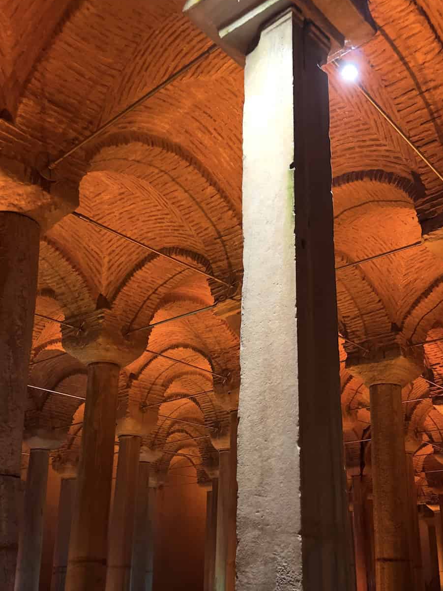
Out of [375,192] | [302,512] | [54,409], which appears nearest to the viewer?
[302,512]

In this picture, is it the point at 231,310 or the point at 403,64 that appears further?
the point at 231,310

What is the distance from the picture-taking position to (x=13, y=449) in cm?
533

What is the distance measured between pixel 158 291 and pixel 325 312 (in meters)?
7.79

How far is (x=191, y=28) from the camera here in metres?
6.97

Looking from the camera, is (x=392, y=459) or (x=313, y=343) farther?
(x=392, y=459)

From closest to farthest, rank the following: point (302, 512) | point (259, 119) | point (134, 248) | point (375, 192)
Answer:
point (302, 512) → point (259, 119) → point (375, 192) → point (134, 248)

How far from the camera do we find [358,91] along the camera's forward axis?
7.69 m

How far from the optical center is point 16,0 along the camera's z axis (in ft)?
20.8

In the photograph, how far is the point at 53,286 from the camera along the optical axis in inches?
426

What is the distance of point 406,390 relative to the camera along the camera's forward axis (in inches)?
587

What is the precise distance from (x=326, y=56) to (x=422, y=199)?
330 cm

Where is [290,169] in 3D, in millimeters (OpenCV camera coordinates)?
(357, -639, 3460)

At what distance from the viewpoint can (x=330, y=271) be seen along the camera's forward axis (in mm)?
3448

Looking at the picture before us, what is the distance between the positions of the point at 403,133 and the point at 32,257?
147 inches

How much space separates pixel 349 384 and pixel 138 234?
7795mm

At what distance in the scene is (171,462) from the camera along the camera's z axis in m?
25.0

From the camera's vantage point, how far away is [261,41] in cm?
412

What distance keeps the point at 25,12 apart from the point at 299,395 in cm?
506

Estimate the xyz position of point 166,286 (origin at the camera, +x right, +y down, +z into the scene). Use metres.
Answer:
(-0.88, -0.14, 11.01)

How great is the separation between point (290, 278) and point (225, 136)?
5.71 meters

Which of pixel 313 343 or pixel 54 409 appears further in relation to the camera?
pixel 54 409

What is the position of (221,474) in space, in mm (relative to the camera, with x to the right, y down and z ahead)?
(11, 3801, 14031)
